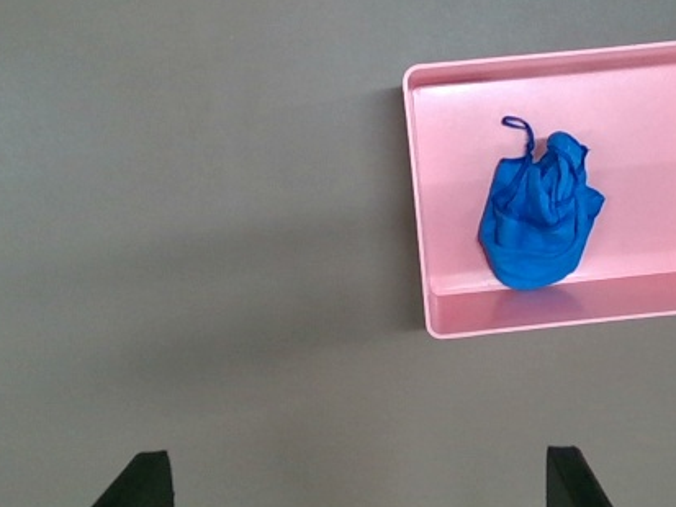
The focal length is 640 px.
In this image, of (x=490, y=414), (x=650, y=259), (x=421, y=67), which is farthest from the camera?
(x=490, y=414)

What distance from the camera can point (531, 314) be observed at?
1.954 ft

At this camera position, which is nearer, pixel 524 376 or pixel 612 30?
pixel 612 30

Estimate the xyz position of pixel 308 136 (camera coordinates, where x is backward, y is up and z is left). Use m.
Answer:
(-0.633, 0.117, 0.028)

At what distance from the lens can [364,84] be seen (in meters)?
0.617

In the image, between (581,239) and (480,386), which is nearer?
(581,239)

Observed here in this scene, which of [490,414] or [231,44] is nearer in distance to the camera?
[231,44]

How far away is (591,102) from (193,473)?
0.582m

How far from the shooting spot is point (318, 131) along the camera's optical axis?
632 mm

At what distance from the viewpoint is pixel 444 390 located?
68.1 cm

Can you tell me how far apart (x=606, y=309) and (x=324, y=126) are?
32.5 centimetres

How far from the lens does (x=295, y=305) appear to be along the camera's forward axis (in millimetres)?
674

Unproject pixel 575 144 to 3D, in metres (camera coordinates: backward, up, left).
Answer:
(-0.604, 0.108, -0.235)

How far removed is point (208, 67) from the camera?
2.058 ft

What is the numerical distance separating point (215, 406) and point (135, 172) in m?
0.263

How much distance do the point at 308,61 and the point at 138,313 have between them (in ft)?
1.040

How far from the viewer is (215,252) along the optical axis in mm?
669

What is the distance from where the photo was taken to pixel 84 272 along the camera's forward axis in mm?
687

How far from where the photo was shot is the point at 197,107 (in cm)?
63.7

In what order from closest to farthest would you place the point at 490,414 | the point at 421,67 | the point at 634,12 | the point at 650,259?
the point at 421,67 → the point at 634,12 → the point at 650,259 → the point at 490,414

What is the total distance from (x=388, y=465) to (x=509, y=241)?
11.16 inches

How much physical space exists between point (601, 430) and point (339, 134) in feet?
1.402

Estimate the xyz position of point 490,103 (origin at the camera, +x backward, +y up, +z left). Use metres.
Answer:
(-0.612, 0.148, -0.151)
